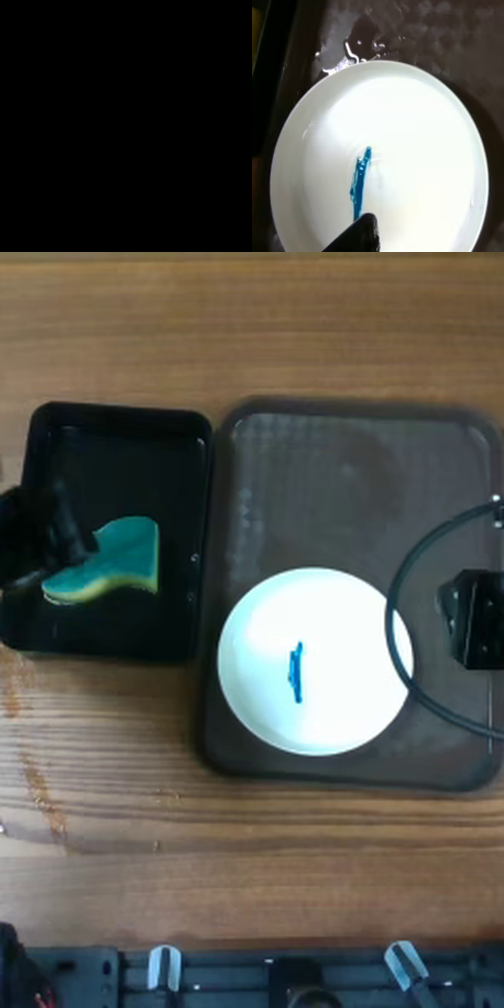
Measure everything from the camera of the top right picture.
### Of the spot at (420, 173) and the spot at (267, 189), which has the smaller depth?
A: the spot at (267, 189) B: the spot at (420, 173)
B: the spot at (420, 173)

### Of the spot at (267, 216) and the spot at (457, 186), which has the smaller depth?
A: the spot at (267, 216) B: the spot at (457, 186)
B: the spot at (457, 186)

### Of the spot at (255, 194) and the spot at (408, 167), which has the smaller depth?
A: the spot at (408, 167) B: the spot at (255, 194)
A: the spot at (408, 167)

### Find the distance between the spot at (368, 45) and the camera.
A: 0.624 m B: 0.162 m C: 0.318 m
C: 0.318 m

### Estimate the true distance between the spot at (267, 216) and the spot at (420, 173).
A: 0.493 m B: 0.276 m C: 0.882 m D: 0.154 m
D: 0.154 m

### Kindly provide the distance between the spot at (255, 194) and the spot at (457, 186).
A: 0.713 m B: 0.369 m C: 0.099 m D: 0.191 m
D: 0.191 m

